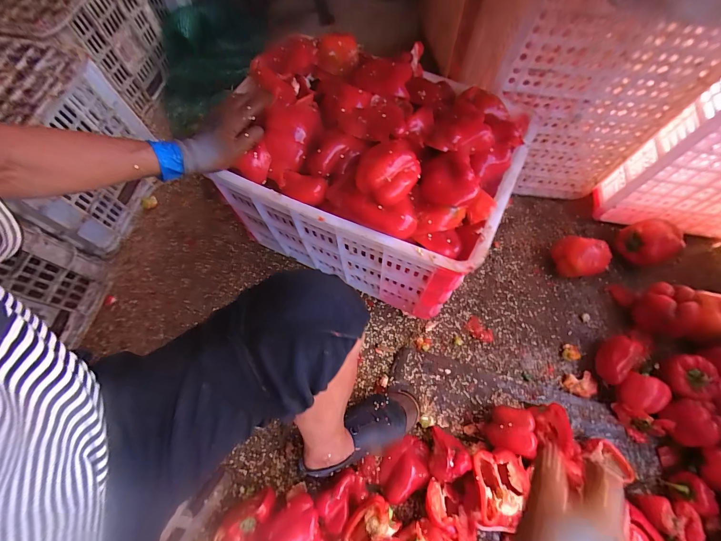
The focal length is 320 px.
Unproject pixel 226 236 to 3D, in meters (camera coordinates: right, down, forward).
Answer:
(-0.326, -0.082, 0.766)

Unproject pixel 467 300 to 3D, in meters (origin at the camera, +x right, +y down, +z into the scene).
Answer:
(0.241, 0.068, 0.710)

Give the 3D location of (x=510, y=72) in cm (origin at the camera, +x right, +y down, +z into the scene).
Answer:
(25.0, -33.1, 52.6)

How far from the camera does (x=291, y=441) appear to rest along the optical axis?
614 mm

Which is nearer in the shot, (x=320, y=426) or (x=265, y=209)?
(x=320, y=426)

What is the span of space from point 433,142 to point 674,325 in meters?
0.606

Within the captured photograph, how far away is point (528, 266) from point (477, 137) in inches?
15.98

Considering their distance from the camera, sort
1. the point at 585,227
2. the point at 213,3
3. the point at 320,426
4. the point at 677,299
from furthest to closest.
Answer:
1. the point at 213,3
2. the point at 585,227
3. the point at 677,299
4. the point at 320,426

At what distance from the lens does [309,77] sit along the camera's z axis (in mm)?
571

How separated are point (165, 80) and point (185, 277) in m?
0.606

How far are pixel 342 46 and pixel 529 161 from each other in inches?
17.97

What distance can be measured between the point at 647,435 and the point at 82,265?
116.1 centimetres

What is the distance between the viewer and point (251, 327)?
0.921 feet

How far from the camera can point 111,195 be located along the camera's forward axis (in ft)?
2.282

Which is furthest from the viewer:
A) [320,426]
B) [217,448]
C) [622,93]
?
[622,93]

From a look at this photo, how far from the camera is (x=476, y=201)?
17.22 inches

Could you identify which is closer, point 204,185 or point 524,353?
point 524,353

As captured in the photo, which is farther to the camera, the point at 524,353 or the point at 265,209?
the point at 524,353

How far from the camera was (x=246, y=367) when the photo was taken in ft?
0.935

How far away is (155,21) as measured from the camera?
84.8 centimetres

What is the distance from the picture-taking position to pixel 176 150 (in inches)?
17.38

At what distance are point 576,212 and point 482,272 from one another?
1.070ft

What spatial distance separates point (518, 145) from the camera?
0.491m
